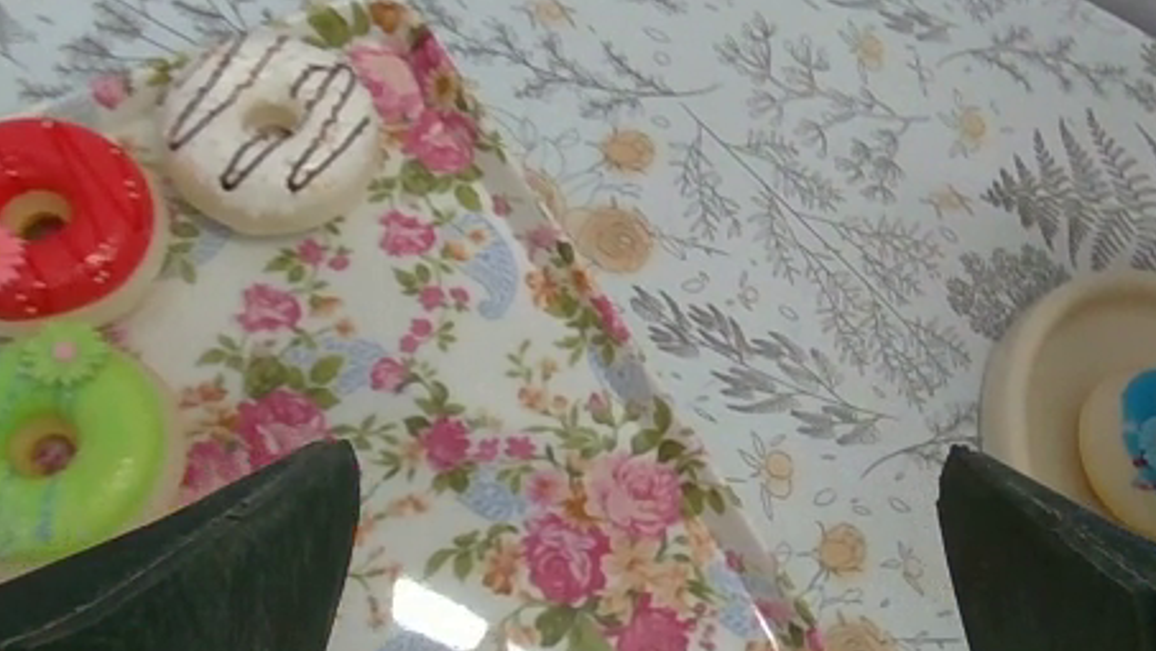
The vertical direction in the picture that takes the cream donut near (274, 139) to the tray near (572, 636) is down.
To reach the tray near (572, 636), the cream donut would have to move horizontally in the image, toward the right.
